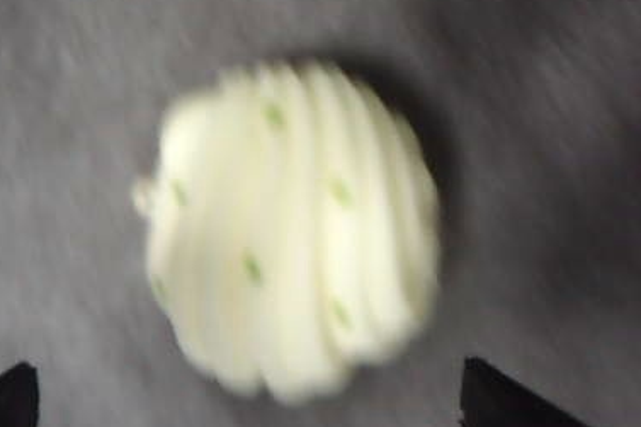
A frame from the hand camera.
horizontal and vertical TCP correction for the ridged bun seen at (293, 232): right 1 cm, up 2 cm
